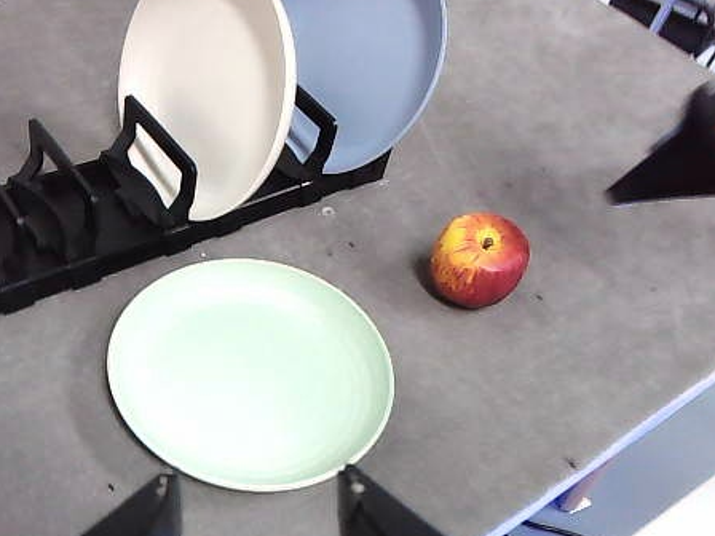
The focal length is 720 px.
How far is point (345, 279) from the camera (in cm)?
60.1
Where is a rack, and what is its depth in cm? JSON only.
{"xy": [45, 230], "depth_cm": 56.2}
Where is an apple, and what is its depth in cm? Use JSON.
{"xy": [481, 254], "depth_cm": 54.8}
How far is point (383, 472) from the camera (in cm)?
49.3
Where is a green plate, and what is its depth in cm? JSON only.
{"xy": [251, 375], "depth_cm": 52.2}
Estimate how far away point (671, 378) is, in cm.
57.8
